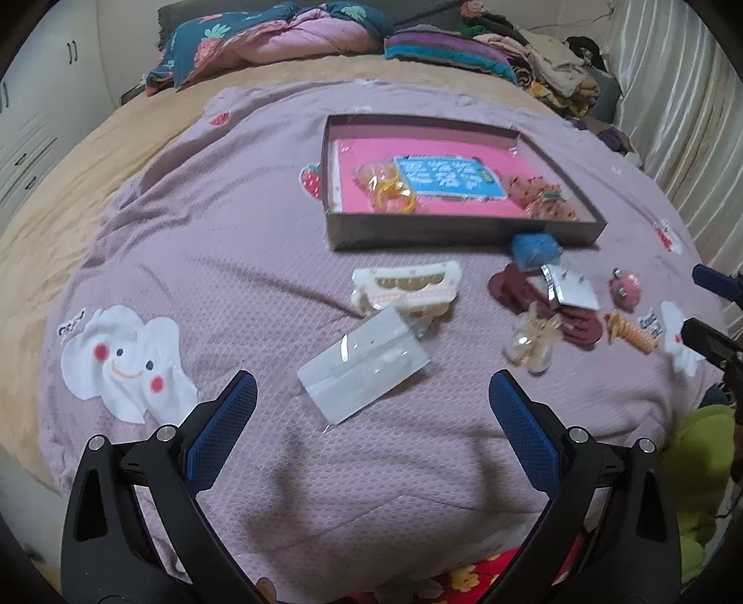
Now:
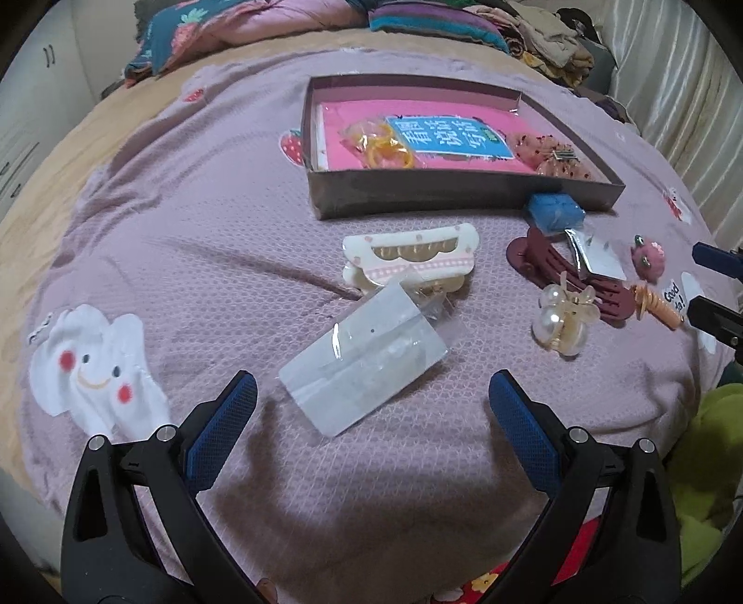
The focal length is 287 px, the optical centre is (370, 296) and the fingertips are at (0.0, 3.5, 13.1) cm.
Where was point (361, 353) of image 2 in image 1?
[362, 359]
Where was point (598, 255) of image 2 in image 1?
[572, 287]
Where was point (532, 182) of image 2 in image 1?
[517, 223]
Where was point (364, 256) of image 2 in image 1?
[369, 285]
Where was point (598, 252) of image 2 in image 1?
[573, 284]
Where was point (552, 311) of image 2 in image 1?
[522, 335]
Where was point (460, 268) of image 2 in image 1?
[444, 297]
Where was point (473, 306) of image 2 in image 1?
[455, 328]
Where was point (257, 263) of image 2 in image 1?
[282, 284]
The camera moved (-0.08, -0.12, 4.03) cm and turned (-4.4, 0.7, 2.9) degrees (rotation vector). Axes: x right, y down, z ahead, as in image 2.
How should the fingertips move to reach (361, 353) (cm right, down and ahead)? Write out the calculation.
In image 1: (362, 359)
Lens distortion: small
Without the rotation = (362, 359) rotated by (4.4, -0.7, -2.9) degrees = (361, 337)
Parallax in y = 337 - 353 = -16 px
Pixels from centre = 337 - 296 = 41 px
Depth = (focal length · move down - pixels from centre · move ahead) / parallax = (287 · (-0.12) - 41 · 4.03) / (-16) = (-34.44 - 165.23) / (-16) = -199.67 / (-16) = 12.5 cm
Right of the camera = (x - centre x) · depth / focal length = (361 - 370) · 12.5 / 287 = -0.4 cm
Down from the camera = (y - centre y) · depth / focal length = (353 - 296) · 12.5 / 287 = 2.5 cm
From the fingertips = (right, down, depth) - fingertips = (-0.4, 2.5, 12.5) - (0.0, 3.5, 13.1) = (-0.4, -1.0, -0.6) cm
Is that point where the fingertips would close? maybe
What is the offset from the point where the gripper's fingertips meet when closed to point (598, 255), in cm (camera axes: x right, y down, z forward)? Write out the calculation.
In image 1: (572, 287)
Lens distortion: too large to triangulate
Depth by eye ≈ 16.9 cm
Right of the camera ≈ 17.8 cm
Down from the camera ≈ -3.2 cm
From the fingertips = (right, down, depth) - fingertips = (17.8, -3.2, 16.9) - (0.0, 3.5, 13.1) = (17.8, -6.7, 3.8) cm
Is that point where the fingertips would close? no
